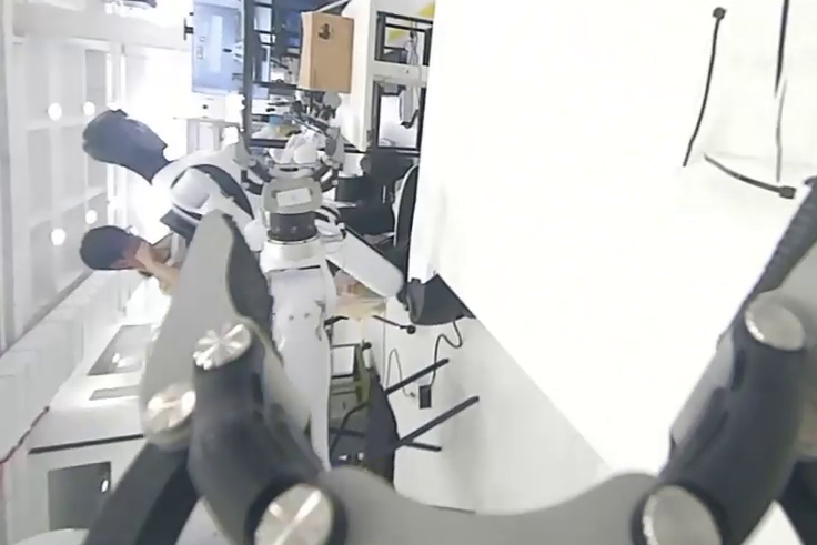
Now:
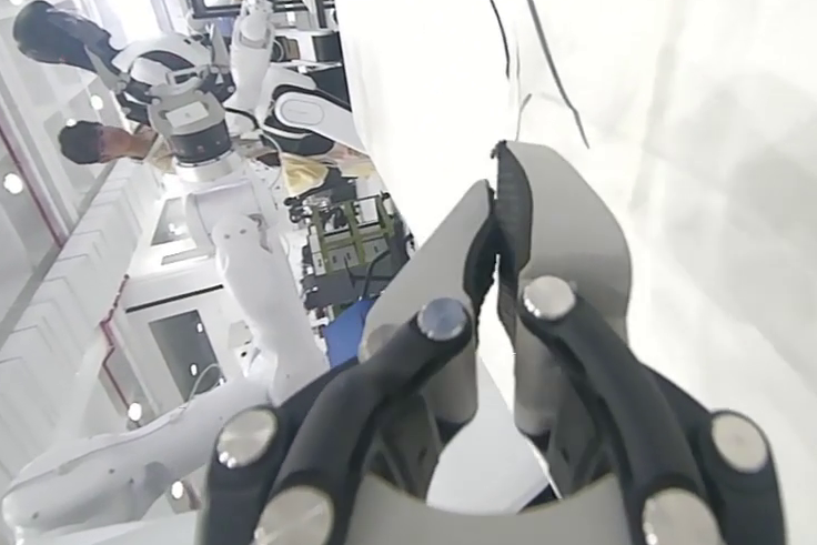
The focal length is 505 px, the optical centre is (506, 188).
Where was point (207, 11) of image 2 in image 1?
[251, 141]
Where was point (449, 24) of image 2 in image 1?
[607, 128]
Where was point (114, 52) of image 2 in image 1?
[165, 162]
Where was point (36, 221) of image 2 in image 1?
out of view
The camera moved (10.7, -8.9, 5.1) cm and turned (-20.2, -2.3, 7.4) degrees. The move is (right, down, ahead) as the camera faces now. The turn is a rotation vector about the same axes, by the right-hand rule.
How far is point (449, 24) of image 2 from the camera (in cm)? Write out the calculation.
Match in image 1: (607, 128)
Lens distortion: small
With the camera's turn undone = (607, 128) rotated by (20.2, 2.3, -7.4) degrees = (620, -87)
Disparity in x = 620 - 449 = 171 px
Pixels from centre = 620 - 506 = 114 px
Depth = (focal length * move right - pixels from centre * move ahead) / disparity = (505 * 10.7 - 114 * 5.1) / 171 = (5403.5 - 581.4) / 171 = 4822.1 / 171 = 28.2 cm
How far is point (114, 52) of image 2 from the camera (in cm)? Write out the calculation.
Match in image 1: (165, 162)
Lens distortion: too large to triangulate
Estimated depth ~ 171.7 cm
